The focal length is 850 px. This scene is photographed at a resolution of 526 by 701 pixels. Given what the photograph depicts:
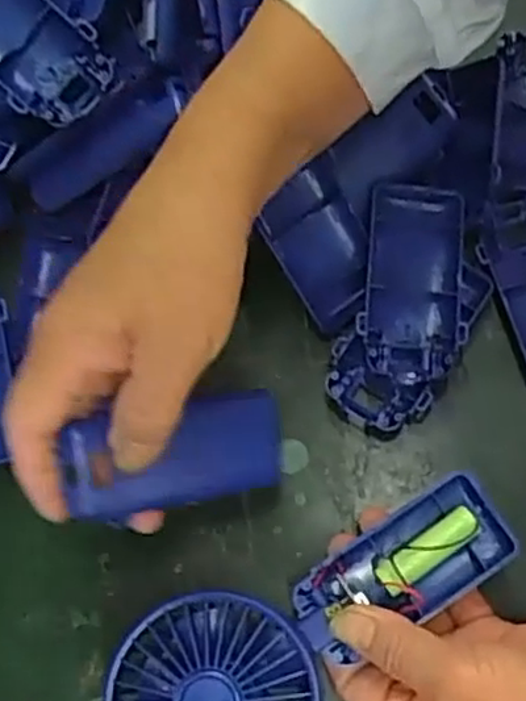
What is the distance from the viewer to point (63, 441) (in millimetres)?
333

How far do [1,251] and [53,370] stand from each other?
0.154 metres

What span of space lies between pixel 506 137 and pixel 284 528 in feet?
0.745

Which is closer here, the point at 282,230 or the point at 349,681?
the point at 349,681

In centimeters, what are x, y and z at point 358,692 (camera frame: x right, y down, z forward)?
(3.9, 14.2, 34.2)

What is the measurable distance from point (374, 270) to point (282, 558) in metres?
0.145

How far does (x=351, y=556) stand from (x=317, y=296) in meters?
0.129

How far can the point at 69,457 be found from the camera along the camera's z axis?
33.3 centimetres

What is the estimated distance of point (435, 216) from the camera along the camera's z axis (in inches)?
16.52

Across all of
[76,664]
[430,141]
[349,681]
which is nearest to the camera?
[349,681]

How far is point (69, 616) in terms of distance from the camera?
39.1 centimetres

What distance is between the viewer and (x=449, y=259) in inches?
16.54

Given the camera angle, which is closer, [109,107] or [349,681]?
[349,681]

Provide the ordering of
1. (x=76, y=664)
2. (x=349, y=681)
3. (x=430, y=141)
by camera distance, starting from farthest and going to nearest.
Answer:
(x=430, y=141) > (x=76, y=664) > (x=349, y=681)

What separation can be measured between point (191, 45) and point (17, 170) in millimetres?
102

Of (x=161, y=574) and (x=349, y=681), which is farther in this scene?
(x=161, y=574)

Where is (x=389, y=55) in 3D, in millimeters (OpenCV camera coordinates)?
(48, -110, 329)

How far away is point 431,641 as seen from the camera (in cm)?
31.8

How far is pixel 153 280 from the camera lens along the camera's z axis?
293mm

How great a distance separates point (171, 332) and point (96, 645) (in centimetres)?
16.7

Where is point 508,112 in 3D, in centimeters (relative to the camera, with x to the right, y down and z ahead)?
(12.7, -12.2, 44.5)

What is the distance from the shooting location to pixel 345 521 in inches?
15.61

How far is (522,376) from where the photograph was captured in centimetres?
40.9
